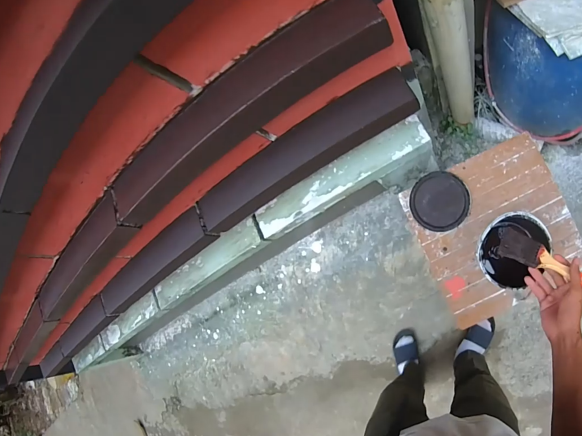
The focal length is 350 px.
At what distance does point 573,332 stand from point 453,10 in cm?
66.3

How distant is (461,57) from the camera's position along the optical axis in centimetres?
75.2

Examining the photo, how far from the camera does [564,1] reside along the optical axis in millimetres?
474

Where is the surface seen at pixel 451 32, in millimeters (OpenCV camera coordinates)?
(336, -436, 648)

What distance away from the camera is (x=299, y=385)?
5.224 feet

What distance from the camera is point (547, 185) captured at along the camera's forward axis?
31.15 inches

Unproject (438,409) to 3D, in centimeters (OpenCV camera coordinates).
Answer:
(60.5, 85.6, 126.0)

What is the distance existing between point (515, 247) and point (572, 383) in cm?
25.1

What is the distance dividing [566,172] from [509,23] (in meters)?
0.801

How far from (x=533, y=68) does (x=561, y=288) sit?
2.018 ft

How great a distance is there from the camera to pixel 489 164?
87.3 cm

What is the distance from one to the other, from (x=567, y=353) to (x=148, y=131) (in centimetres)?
80.8

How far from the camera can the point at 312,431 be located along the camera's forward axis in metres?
1.506

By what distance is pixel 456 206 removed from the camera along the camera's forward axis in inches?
35.80

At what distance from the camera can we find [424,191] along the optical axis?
958mm

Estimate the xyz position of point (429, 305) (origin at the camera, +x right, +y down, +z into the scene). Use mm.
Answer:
(572, 371, 1340)

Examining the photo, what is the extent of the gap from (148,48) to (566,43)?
76.5 centimetres

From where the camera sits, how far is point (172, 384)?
202.9 centimetres
